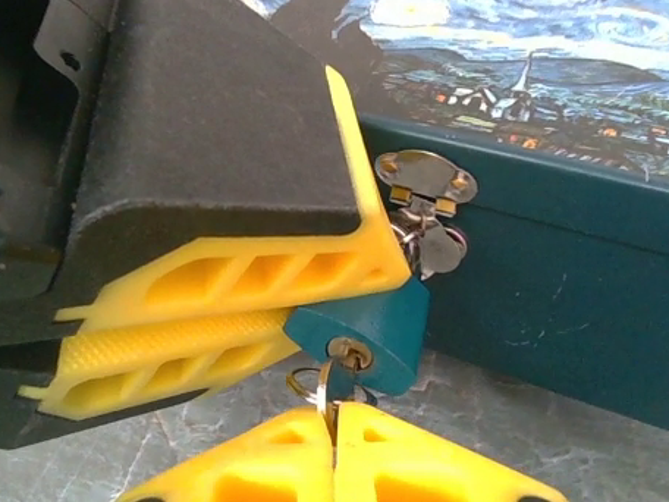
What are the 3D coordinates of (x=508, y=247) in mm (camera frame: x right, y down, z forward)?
(39, -1, 129)

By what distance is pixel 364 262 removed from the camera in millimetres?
94

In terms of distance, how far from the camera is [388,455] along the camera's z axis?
0.246 feet

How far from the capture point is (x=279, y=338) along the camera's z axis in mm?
108

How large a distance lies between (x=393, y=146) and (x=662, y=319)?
6.9cm

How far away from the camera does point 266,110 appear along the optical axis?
0.082m

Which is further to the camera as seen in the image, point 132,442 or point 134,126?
point 132,442

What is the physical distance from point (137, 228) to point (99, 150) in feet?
0.035

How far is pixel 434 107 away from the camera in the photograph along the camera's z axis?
0.132 meters

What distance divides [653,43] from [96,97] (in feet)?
0.477

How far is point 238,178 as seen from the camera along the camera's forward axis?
0.070 metres

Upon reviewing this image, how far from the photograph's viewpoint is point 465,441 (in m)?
0.172

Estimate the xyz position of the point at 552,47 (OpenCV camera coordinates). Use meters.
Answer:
(0.059, -0.055, 0.151)

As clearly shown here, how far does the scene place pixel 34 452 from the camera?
0.184m

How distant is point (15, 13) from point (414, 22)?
120mm

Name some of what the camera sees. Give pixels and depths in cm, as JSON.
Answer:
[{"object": "metal hasp", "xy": [424, 185], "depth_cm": 12.7}, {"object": "small teal padlock", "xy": [380, 319], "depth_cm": 10.7}, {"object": "blue-and-yellow painted box", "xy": [568, 91], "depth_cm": 13.6}, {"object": "key", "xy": [330, 382], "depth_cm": 10.2}]

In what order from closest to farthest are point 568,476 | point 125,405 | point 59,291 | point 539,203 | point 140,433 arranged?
point 59,291
point 125,405
point 539,203
point 568,476
point 140,433

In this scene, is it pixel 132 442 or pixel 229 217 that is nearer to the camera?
pixel 229 217
